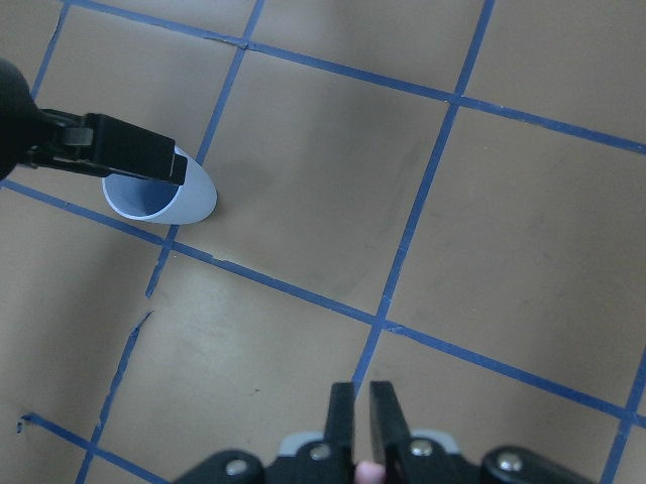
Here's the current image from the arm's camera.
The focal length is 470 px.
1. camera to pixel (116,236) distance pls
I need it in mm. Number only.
534
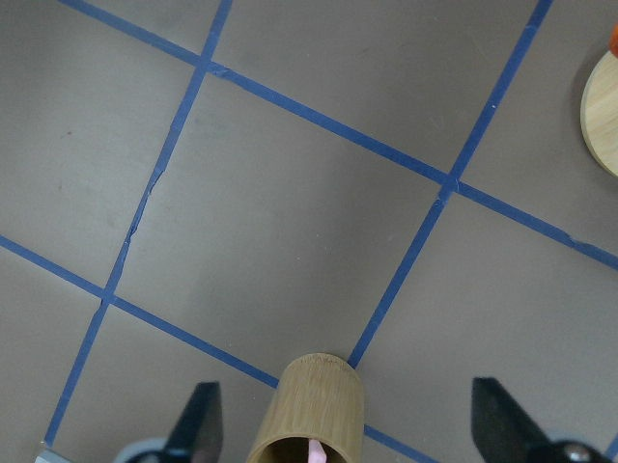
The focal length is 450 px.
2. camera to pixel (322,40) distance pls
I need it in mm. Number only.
379
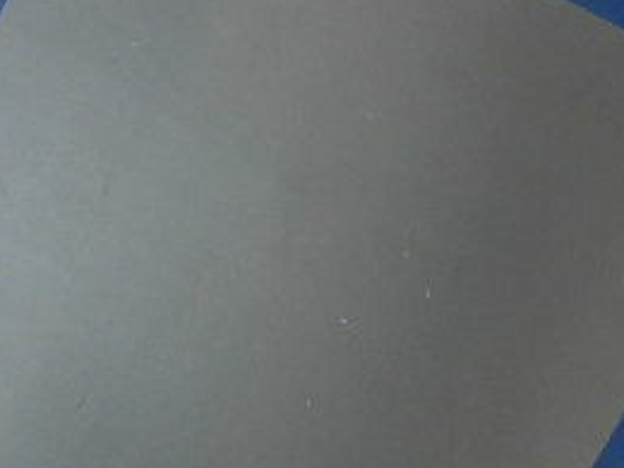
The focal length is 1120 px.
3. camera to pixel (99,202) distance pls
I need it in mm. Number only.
352
